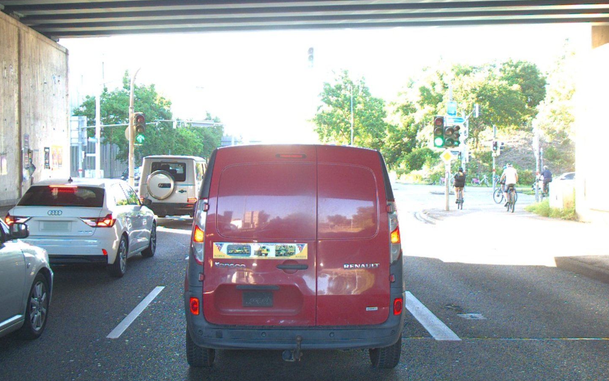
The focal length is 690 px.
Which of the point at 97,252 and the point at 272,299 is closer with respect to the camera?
the point at 272,299

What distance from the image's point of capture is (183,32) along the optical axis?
62.7ft

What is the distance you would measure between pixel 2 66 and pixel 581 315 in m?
12.9

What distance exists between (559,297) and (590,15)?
34.8 feet

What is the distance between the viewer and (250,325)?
5044mm

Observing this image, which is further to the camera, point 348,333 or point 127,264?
point 127,264

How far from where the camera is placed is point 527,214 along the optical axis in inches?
882

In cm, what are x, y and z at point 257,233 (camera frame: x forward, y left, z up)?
(508, 35, -30)

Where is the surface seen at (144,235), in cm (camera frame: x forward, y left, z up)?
(1179, 275, -73)

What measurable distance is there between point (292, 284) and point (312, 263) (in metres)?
0.21

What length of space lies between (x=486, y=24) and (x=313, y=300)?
14.8 m

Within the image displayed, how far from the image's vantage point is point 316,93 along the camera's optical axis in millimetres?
75975

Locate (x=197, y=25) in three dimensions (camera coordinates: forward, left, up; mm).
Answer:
(18140, 2837, 4182)

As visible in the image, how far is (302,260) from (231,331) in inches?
28.4

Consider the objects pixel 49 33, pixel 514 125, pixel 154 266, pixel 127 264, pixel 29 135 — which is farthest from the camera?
pixel 514 125

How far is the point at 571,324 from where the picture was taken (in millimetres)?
7343

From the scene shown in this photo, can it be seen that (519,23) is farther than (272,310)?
Yes

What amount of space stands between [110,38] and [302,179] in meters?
16.1

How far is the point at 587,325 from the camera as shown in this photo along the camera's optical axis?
287 inches

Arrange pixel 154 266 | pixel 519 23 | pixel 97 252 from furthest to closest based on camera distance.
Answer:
pixel 519 23 → pixel 154 266 → pixel 97 252

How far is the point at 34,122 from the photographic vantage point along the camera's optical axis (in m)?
17.2

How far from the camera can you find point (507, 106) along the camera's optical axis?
69.1 meters

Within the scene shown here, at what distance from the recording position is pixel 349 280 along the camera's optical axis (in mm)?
5105
